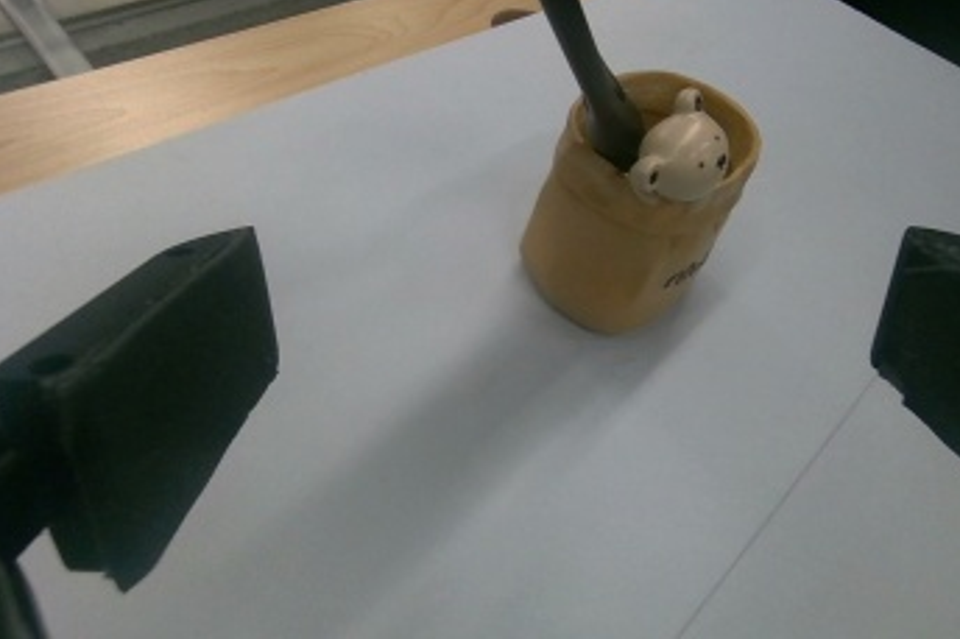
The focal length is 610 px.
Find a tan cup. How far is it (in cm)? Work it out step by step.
Position in the image: (615, 249)
Edge pixels: (557, 162), (711, 239)
Size in the image = √((711 - 557)² + (239 - 162)²) = 172 px
Actual size ≈ 6.4 cm
Distance from the camera = focal length × actual size / size in the image = 610 × 6.4 / 172 = 22.7 cm
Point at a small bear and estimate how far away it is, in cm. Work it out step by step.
Position in the image: (682, 168)
Edge pixels: (647, 202), (713, 120)
Size in the image = √((713 - 647)² + (202 - 120)²) = 105 px
Actual size ≈ 3.2 cm
Distance from the camera = focal length × actual size / size in the image = 610 × 3.2 / 105 = 18.6 cm
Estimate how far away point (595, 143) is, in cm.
20.1
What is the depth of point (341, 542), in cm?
19.2
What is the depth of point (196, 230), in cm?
25.5
